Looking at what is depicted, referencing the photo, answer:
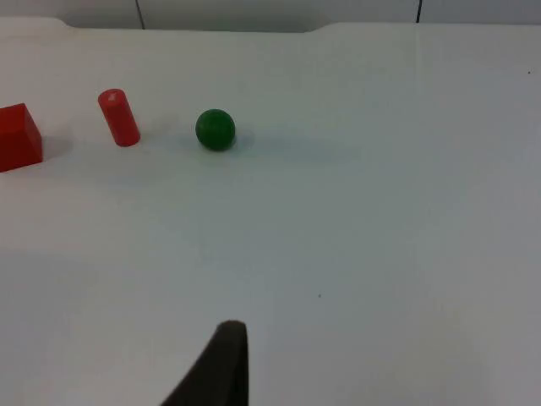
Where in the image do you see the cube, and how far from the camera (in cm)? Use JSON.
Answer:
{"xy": [19, 138], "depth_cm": 54.6}

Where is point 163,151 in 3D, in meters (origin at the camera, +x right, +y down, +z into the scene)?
(-0.120, -0.074, 0.581)

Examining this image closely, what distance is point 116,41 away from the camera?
2.430 ft

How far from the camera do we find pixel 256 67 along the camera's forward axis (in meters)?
0.68

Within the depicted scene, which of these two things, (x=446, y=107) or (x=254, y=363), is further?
(x=446, y=107)

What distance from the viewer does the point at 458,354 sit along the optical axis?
0.41m

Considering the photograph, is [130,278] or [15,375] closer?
[15,375]

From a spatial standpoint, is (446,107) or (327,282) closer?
(327,282)

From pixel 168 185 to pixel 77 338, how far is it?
0.603ft

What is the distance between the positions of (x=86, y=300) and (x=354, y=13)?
536 millimetres

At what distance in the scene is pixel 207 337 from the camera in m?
0.43

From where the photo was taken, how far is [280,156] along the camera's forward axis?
0.57 metres

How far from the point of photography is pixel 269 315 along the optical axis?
43.8cm

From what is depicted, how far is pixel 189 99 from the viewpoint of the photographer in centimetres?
64.3

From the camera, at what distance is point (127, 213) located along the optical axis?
52.3 centimetres

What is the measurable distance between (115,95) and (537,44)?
537mm

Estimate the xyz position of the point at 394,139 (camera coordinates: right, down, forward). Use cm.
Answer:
(13.8, -8.7, 57.4)

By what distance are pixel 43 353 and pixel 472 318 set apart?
353 mm
